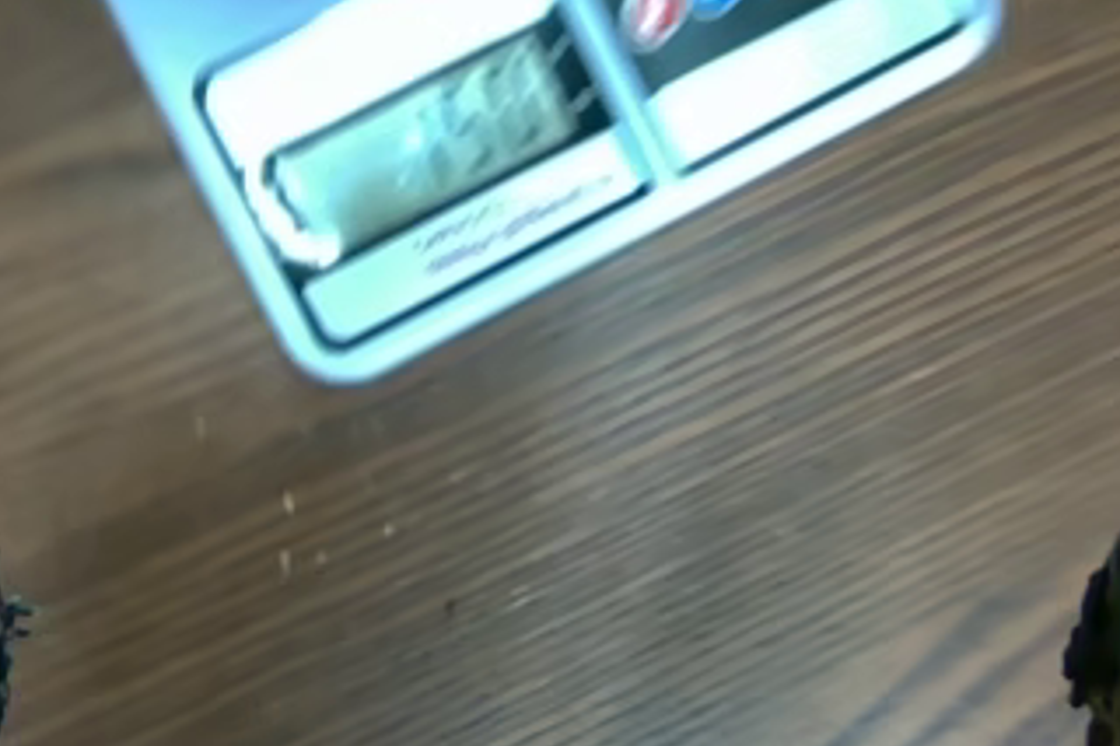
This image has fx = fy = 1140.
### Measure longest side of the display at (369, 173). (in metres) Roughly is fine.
0.06 m

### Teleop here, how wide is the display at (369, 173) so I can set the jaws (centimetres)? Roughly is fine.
2 cm

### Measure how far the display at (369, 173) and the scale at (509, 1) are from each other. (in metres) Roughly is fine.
0.04 m

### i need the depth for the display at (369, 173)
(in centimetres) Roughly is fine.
21 cm

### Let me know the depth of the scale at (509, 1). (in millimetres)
213 mm

